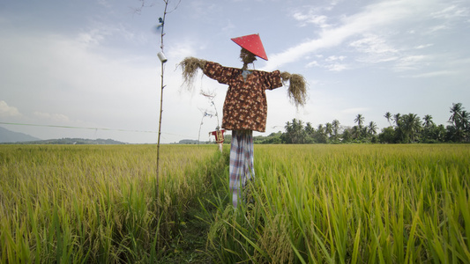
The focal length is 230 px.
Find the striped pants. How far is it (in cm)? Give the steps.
Location: (241, 162)
Edge pixels: (235, 207), (243, 130)
Apparent size = √((243 − 235)² + (207 − 130)²) = 77 px
Real size ≈ 74.1 cm
Distance from the camera = focal length × real size ÷ apparent size = 230 × 74.1 ÷ 77 = 221.3 cm
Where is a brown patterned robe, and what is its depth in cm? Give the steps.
Location: (244, 96)
Edge pixels: (215, 62), (262, 131)
Apparent size = √((262 − 215)² + (131 − 62)²) = 83 px
Real size ≈ 79.9 cm
Distance from the camera = focal length × real size ÷ apparent size = 230 × 79.9 ÷ 83 = 221.4 cm
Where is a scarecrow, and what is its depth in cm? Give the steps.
Location: (245, 103)
Edge pixels: (236, 205), (245, 36)
Apparent size = √((245 − 236)² + (205 − 36)²) = 169 px
Real size ≈ 164.3 cm
Distance from the camera = focal length × real size ÷ apparent size = 230 × 164.3 ÷ 169 = 223.6 cm
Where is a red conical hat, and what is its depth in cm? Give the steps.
Location: (251, 45)
Edge pixels: (233, 38), (267, 57)
Apparent size = √((267 − 233)² + (57 − 38)²) = 39 px
Real size ≈ 38.7 cm
Distance from the camera = focal length × real size ÷ apparent size = 230 × 38.7 ÷ 39 = 228.2 cm
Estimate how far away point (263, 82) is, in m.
2.360
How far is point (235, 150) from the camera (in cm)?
220.3
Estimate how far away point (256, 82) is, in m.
2.278
